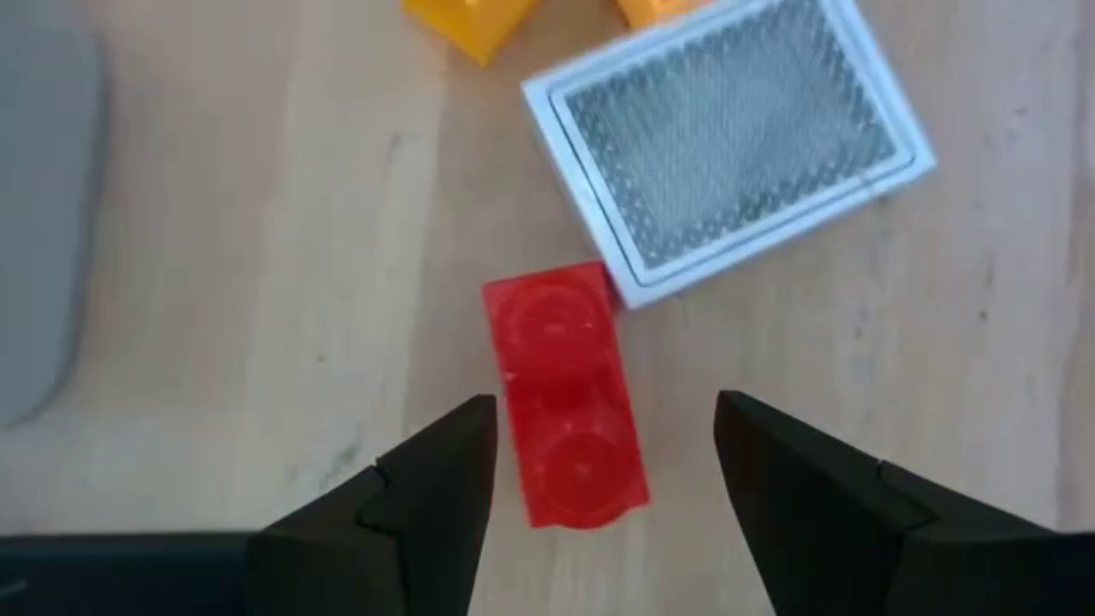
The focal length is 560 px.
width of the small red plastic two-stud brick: 2.8 cm
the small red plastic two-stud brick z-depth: 12.5 cm
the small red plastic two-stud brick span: 5.9 cm
